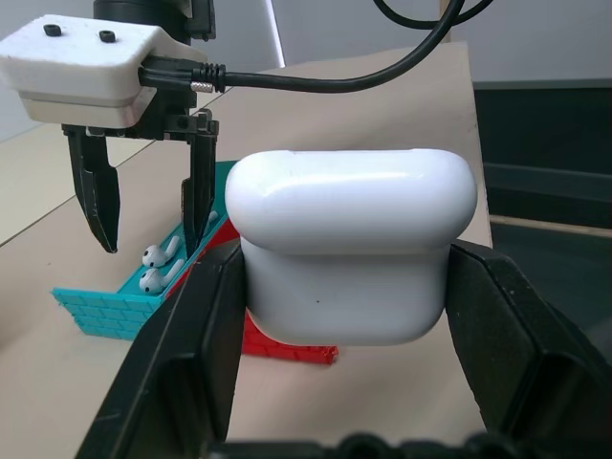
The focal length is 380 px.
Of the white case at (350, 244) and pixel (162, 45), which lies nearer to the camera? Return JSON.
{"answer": "white case at (350, 244)"}
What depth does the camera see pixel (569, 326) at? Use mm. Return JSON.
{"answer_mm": 61}
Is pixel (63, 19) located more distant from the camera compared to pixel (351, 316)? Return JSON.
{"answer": true}
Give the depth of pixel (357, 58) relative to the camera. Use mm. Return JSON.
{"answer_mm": 592}
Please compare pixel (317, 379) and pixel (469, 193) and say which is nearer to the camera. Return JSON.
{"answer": "pixel (469, 193)"}
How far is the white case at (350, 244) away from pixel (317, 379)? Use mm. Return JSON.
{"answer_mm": 87}
